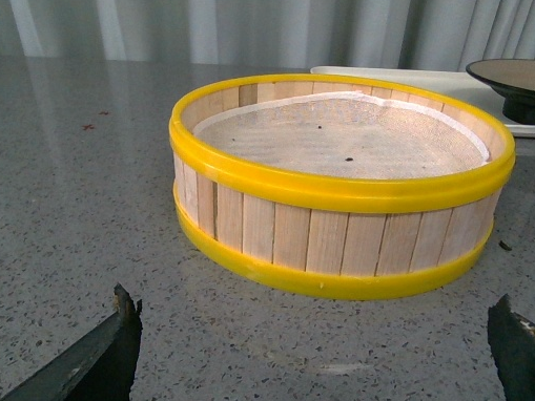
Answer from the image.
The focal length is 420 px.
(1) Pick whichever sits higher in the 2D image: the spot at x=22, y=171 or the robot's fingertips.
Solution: the spot at x=22, y=171
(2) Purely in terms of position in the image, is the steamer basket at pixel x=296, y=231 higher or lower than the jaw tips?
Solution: higher
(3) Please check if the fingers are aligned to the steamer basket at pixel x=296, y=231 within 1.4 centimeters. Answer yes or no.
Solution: no
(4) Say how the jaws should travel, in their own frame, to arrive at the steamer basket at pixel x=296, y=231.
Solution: 0.3 centimeters right / 3.2 centimeters down / 9.8 centimeters forward
